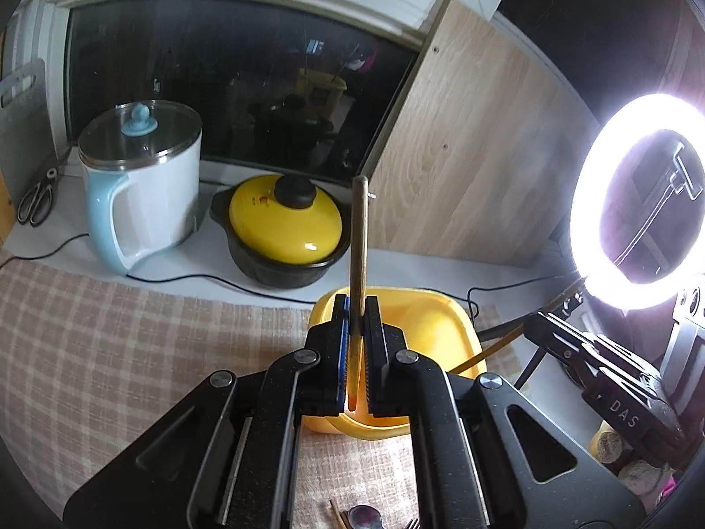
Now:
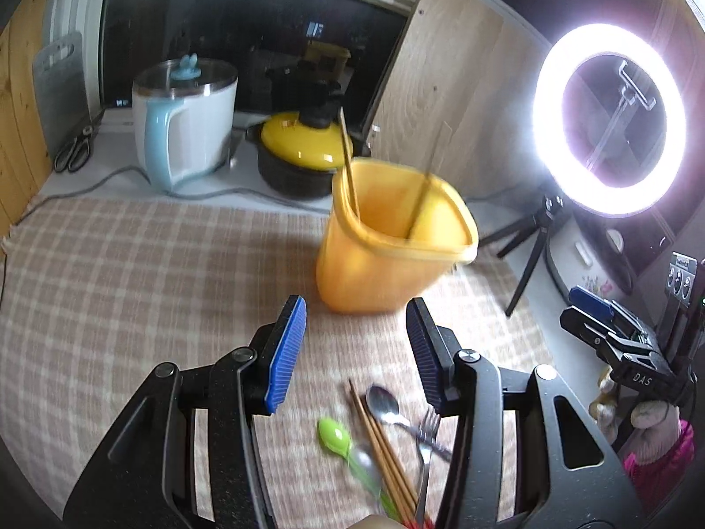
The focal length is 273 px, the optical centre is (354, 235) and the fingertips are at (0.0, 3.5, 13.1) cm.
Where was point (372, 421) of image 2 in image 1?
out of view
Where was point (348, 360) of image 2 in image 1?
[330, 480]
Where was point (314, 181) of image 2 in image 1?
[292, 275]
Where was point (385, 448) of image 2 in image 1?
out of view
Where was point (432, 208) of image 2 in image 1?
[434, 324]
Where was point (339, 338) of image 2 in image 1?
[320, 460]
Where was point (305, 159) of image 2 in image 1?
[281, 249]
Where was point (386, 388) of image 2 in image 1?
[369, 504]
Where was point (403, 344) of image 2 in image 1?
[390, 457]
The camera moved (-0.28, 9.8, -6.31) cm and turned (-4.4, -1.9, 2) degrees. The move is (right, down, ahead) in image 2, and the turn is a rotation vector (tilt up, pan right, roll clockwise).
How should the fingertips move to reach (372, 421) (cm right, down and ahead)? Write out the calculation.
Match in image 1: out of view, so can't triangulate
Estimated depth ≈ 22.6 cm
Right of the camera ≈ 1.8 cm
Down from the camera ≈ 18.7 cm
From the fingertips = (right, down, depth) - fingertips = (1.8, 18.7, 22.6) - (0.0, 3.5, 13.1) = (1.8, 15.2, 9.5) cm
Is that point where the fingertips would close? no
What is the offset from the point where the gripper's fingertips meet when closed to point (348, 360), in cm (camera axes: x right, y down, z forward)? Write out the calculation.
Match in image 1: (330, 480)
Lens distortion: too large to triangulate
Estimated depth ≈ 27.1 cm
Right of the camera ≈ -0.6 cm
Down from the camera ≈ 13.4 cm
From the fingertips = (right, down, depth) - fingertips = (-0.6, 13.4, 27.1) - (0.0, 3.5, 13.1) = (-0.6, 9.9, 14.0) cm
Is that point where the fingertips would close? no
